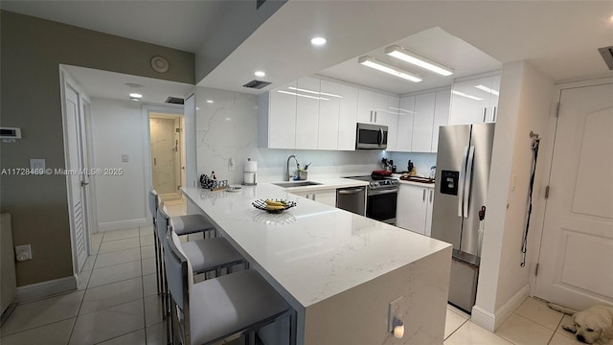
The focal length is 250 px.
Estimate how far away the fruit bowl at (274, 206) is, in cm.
194.9
